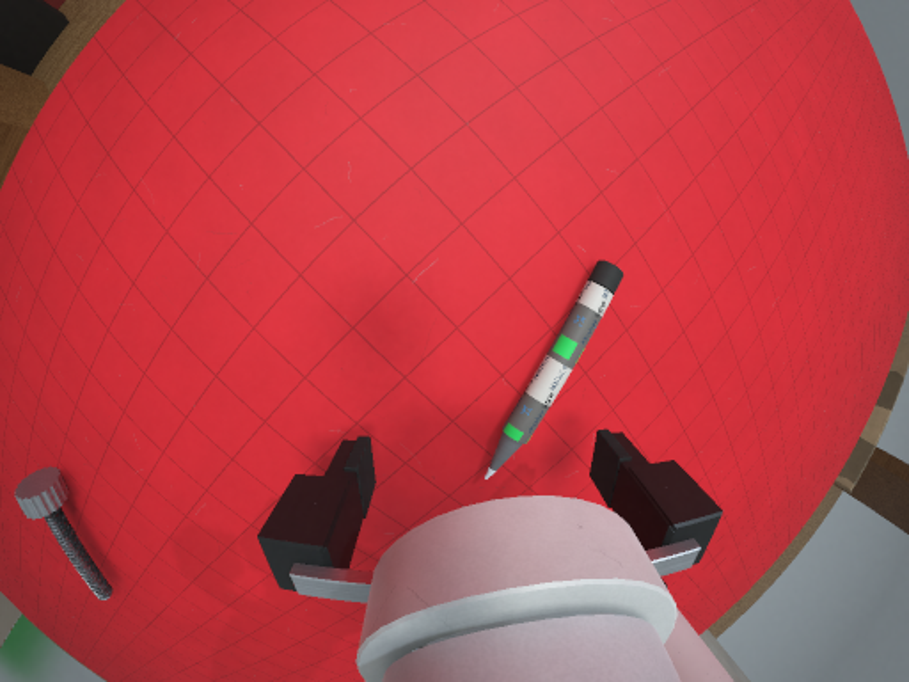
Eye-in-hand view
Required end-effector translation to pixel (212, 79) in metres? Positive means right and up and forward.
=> (-0.135, 0.189, 0.007)
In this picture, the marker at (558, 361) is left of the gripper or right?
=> right
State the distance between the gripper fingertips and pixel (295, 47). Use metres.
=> 0.220
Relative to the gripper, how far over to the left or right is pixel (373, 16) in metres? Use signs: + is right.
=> -0.054
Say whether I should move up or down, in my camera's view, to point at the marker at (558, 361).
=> up
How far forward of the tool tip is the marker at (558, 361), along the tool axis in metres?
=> 0.022
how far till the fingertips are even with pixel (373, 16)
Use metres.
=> 0.020
